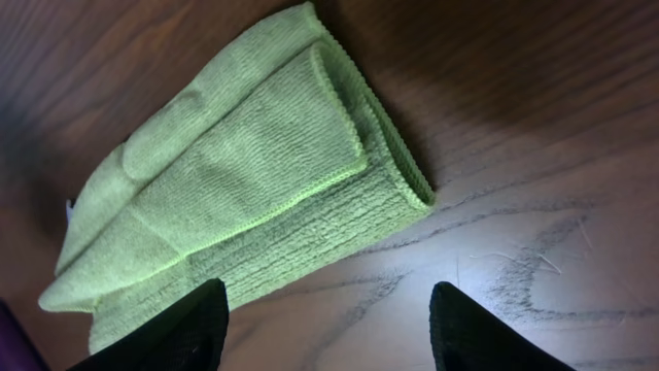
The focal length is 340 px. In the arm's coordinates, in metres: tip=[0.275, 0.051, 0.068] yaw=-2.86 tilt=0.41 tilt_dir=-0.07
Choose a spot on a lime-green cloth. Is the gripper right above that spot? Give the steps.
Lime-green cloth: at (264, 178)
Spot straight below the gripper: (376, 230)
Error right in the image ≈ -0.056 m
Error up in the image ≈ 0.017 m
Image right, in the arm's axes = (cos(yaw), sin(yaw)) = (cos(-2.86), sin(-2.86)) = (-0.961, -0.278)
Image up, in the arm's axes = (-sin(yaw), cos(yaw)) = (0.278, -0.961)
Move = error right × image right + error up × image up = -0.056 × (-0.961, -0.278) + 0.017 × (0.278, -0.961) = (0.059, -0.001) m
Goal = tip + move = (0.275, 0.051) + (0.059, -0.001) = (0.334, 0.050) m
Length of the move = √(0.059² + (-0.001)²) = 0.059 m
Lined up (within 0.02 m)? 0.059 ≥ 0.02, so no
